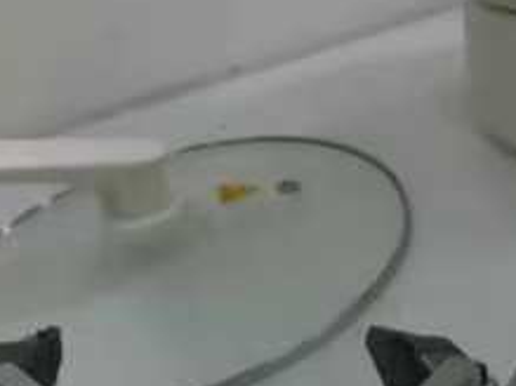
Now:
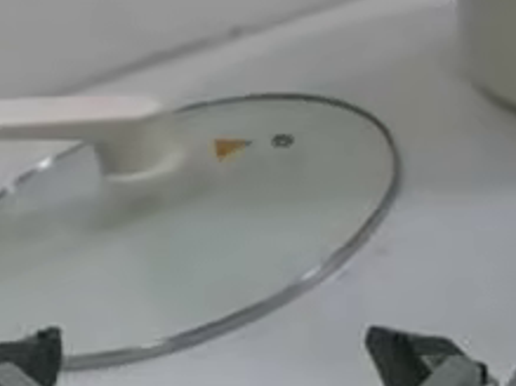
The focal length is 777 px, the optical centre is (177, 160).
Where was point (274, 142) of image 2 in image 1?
[280, 188]
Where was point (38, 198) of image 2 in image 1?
[37, 240]
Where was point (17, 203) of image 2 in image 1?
[15, 244]
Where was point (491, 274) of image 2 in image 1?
[510, 333]
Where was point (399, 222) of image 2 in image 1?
[412, 275]
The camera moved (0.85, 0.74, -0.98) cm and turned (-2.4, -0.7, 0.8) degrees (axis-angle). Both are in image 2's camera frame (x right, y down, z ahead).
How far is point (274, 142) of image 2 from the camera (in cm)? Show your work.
Match in image 1: (280, 188)
Lens distortion: small
With the camera's turn undone = (280, 188) rotated by (2.4, 0.7, -0.8) degrees = (290, 154)
Disparity in x = 290 - 274 = 16 px
Pixels from centre = 290 - 177 = 113 px
Depth = (focal length * move right - pixels from centre * move ahead) / disparity = (777 * 0.85 - 113 * (-0.98)) / 16 = (660.45 - (-110.74)) / 16 = 771.19 / 16 = 48.2 cm
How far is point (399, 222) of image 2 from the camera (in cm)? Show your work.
Match in image 1: (412, 275)
Lens distortion: small
With the camera's turn undone = (412, 275) rotated by (2.4, 0.7, -0.8) degrees = (423, 239)
Disparity in x = 423 - 399 = 24 px
Pixels from centre = 423 - 177 = 246 px
Depth = (focal length * move right - pixels from centre * move ahead) / disparity = (777 * 0.85 - 246 * (-0.98)) / 24 = (660.45 - (-241.08)) / 24 = 901.53 / 24 = 37.6 cm
